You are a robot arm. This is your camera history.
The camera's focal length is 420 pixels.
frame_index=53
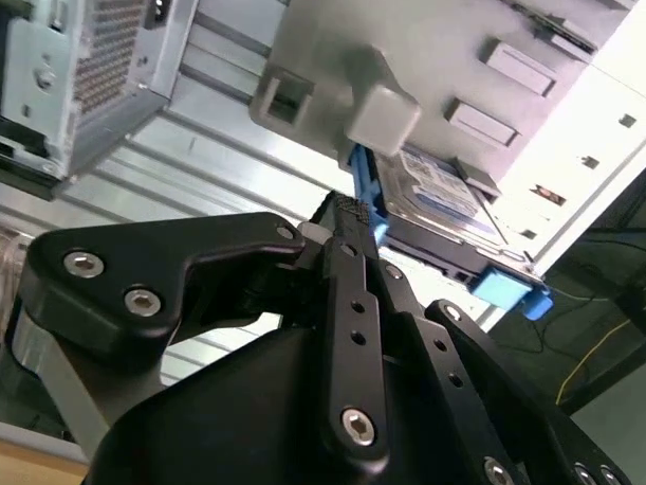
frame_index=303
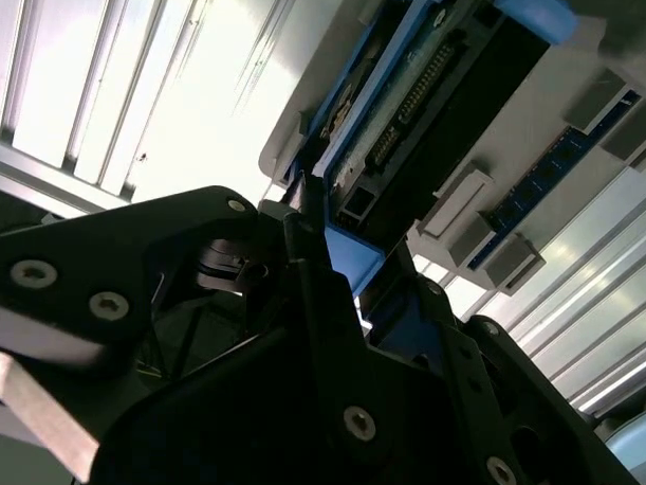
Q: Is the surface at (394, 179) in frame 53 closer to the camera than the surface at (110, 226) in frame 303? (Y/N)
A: N
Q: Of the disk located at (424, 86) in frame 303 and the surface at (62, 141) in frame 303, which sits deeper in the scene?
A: the surface at (62, 141) in frame 303
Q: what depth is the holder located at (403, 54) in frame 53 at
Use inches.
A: 12.2 in
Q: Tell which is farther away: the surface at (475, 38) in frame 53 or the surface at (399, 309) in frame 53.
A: the surface at (475, 38) in frame 53
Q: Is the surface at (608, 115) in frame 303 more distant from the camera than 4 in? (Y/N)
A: Y
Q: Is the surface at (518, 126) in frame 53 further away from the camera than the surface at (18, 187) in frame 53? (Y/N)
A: Y
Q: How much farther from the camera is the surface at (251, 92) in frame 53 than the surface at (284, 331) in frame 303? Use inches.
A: 9.9 in
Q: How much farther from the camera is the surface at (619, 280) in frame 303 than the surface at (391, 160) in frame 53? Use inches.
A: 2.0 in
